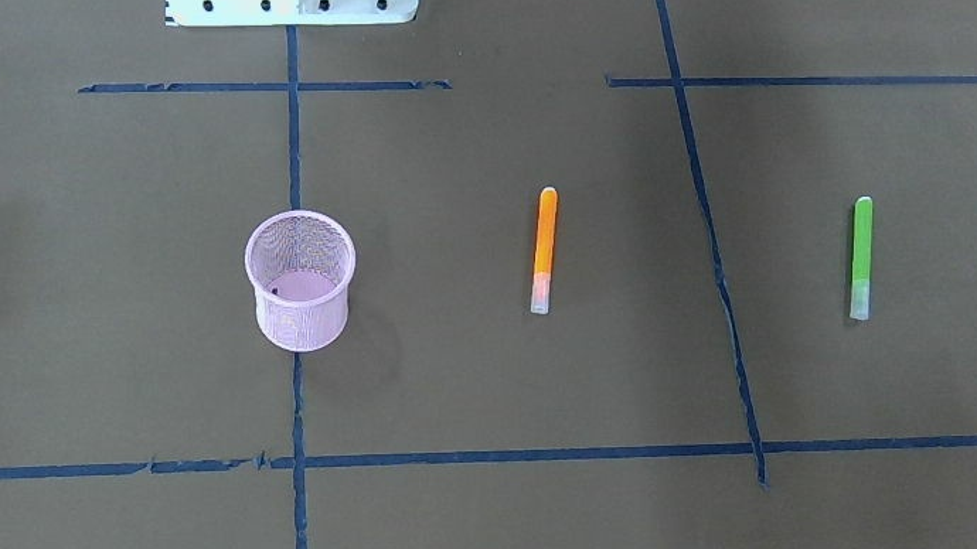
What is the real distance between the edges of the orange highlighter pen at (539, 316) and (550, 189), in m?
0.132
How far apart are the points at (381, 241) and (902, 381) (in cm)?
49.1
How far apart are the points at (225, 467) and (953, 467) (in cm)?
63.5
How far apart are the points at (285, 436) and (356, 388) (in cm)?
7.6
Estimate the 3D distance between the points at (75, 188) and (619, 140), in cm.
53.8
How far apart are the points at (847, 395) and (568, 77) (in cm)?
41.6
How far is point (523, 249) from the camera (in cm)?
92.7
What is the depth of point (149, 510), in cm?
81.3
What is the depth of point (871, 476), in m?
0.852
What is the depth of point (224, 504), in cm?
81.8
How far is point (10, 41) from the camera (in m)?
1.005
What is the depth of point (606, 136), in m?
0.989
